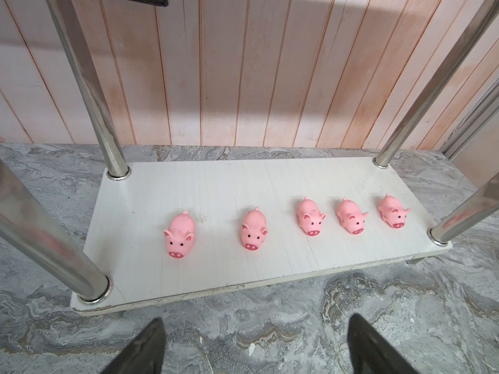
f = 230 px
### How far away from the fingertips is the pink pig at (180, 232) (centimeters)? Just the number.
17.8

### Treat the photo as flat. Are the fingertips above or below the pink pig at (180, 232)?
below

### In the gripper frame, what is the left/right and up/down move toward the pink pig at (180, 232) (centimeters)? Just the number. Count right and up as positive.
(-8.5, -5.8)

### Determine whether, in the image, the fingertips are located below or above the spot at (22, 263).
below

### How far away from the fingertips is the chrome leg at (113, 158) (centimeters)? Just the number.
29.1

